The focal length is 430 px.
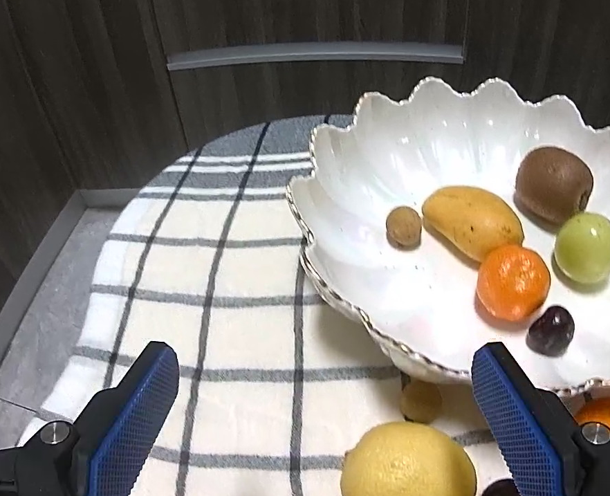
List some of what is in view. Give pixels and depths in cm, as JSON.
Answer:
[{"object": "lemon", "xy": [408, 479], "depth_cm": 14.9}]

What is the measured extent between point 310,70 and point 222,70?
17.8 cm

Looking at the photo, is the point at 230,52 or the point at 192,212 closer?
the point at 192,212

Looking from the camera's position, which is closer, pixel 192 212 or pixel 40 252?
pixel 192 212

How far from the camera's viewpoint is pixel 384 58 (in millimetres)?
730

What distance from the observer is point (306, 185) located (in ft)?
0.881

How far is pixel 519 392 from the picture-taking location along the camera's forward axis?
0.083m

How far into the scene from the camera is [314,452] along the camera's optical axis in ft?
0.685

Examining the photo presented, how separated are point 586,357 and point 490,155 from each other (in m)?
0.197

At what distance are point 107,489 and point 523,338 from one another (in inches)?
9.47

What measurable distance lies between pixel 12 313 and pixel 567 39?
1.353m

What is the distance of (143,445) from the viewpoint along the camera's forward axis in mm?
84

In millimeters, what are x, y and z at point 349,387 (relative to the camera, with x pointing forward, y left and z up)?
(235, -25, -80)

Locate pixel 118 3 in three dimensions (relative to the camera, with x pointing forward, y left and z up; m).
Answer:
(0.691, 0.379, 0.482)

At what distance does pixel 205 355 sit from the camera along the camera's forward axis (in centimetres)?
25.7

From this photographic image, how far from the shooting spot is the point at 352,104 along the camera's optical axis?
2.668 ft

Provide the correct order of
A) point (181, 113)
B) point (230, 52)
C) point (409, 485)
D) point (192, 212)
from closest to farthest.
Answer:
1. point (409, 485)
2. point (192, 212)
3. point (230, 52)
4. point (181, 113)

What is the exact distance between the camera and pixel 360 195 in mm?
312
